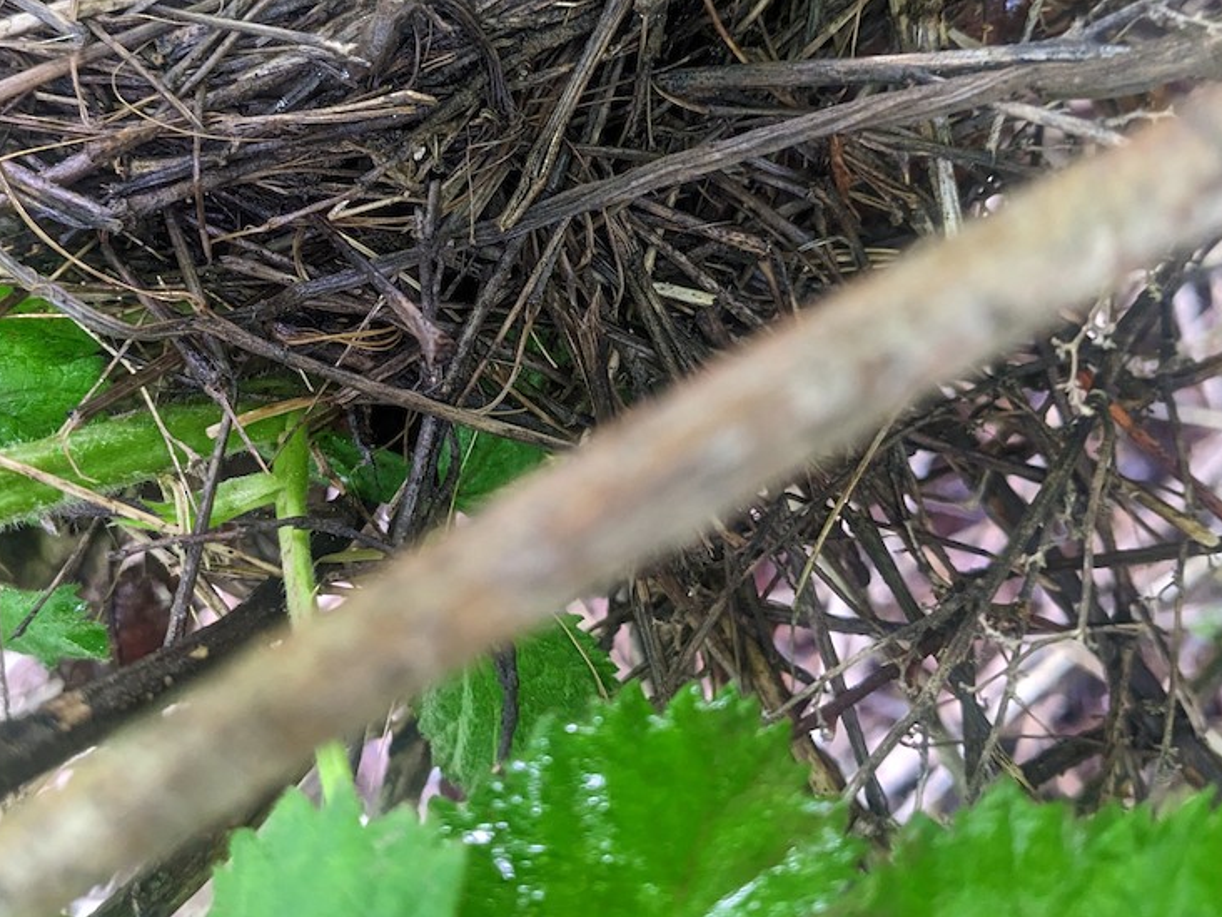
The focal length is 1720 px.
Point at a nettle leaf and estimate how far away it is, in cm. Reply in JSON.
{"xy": [650, 841], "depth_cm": 16.7}
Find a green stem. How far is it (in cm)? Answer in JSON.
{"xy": [301, 578], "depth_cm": 23.7}
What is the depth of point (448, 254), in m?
0.250
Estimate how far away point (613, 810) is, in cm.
16.9
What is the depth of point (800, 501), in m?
0.256
